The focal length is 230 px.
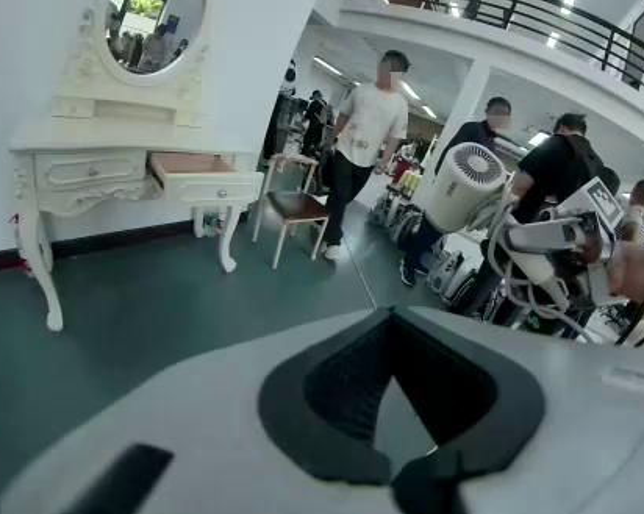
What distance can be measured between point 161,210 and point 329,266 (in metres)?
1.33

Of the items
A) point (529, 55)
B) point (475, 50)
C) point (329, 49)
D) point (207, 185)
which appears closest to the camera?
point (207, 185)

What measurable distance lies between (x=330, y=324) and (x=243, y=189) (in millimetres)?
1009

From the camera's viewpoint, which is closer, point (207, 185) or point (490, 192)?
point (490, 192)

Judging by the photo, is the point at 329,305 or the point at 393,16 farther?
the point at 393,16

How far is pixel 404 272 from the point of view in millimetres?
2256

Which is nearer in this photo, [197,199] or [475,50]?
[197,199]

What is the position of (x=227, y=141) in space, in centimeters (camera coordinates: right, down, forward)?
(-51.0, -56.3, 112.0)

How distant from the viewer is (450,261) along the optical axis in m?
2.06

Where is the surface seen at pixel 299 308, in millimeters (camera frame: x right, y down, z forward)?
(-149, 333, 1586)

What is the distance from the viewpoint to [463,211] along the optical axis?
20.8 centimetres

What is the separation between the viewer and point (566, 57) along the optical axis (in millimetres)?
1128

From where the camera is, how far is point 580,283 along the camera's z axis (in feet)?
0.51

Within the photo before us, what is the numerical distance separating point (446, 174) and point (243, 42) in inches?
61.92

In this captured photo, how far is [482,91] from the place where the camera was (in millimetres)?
2022

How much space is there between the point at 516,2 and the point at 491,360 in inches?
166.86

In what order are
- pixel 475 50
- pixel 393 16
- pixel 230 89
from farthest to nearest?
1. pixel 393 16
2. pixel 475 50
3. pixel 230 89

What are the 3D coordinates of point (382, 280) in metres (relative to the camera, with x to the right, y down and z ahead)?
(0.533, 0.224, 2.120)

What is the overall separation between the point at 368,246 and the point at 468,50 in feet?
9.61

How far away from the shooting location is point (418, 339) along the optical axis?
0.298 feet

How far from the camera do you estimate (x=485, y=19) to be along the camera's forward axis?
1.80 metres

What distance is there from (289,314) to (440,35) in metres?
3.82

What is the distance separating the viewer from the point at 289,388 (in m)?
0.07
